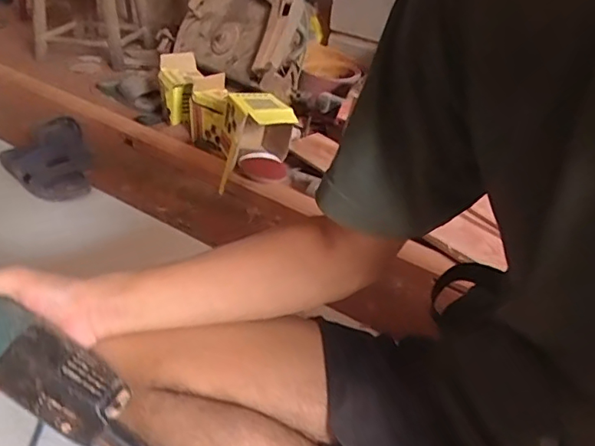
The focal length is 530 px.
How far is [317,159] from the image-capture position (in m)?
1.112

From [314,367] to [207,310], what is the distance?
0.373 ft

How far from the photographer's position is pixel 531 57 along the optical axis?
0.948 feet

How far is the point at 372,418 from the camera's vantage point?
47.8cm

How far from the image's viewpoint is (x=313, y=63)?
56.38 inches

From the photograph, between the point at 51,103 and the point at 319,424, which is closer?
the point at 319,424

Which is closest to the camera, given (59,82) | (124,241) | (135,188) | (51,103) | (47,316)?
(47,316)

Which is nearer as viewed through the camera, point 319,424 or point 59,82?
point 319,424

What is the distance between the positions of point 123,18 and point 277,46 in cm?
104.4

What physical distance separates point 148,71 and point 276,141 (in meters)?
0.684

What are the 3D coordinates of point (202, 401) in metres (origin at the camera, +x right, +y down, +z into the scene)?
(-0.085, 0.160, 0.468)

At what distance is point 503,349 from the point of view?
466 mm

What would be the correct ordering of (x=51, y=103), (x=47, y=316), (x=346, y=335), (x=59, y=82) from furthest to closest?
(x=59, y=82), (x=51, y=103), (x=346, y=335), (x=47, y=316)

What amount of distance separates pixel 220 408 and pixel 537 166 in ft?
1.062

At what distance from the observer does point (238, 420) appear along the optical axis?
456mm

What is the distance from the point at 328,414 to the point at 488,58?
326 millimetres

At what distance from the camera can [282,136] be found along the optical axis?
3.795 feet

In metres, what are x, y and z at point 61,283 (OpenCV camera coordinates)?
(-0.206, 0.053, 0.449)

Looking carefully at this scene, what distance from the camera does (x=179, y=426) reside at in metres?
0.445

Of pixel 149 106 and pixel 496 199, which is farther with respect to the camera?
pixel 149 106

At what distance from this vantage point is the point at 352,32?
58.16 inches

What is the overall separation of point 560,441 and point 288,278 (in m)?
0.252

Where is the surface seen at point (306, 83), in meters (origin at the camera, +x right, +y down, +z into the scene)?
(0.022, -0.372, 1.400)
